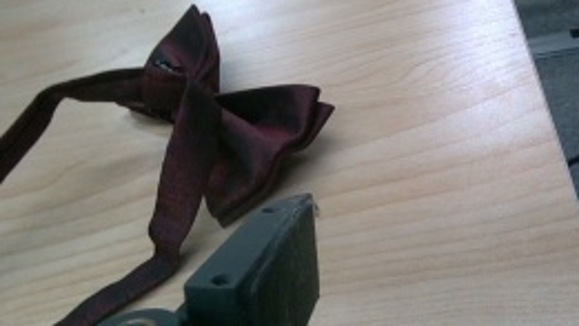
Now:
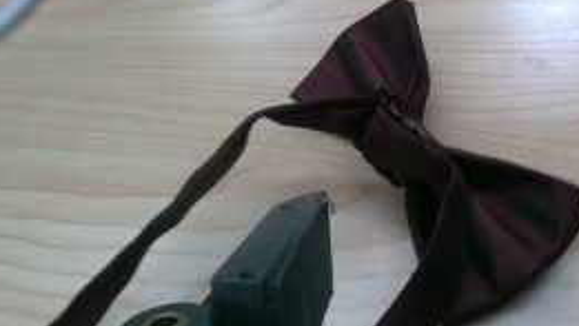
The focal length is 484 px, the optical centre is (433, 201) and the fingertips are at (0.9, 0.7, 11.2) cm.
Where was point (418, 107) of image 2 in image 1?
[204, 78]
